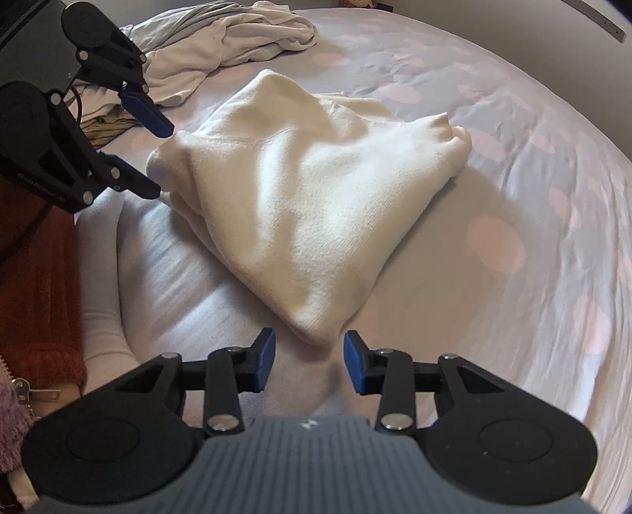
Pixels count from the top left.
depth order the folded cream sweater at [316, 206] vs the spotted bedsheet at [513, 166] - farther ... The spotted bedsheet
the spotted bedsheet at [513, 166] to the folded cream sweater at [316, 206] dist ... 32 cm
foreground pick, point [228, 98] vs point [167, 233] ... Point [167, 233]
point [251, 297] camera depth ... 21 cm
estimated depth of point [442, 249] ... 24 cm
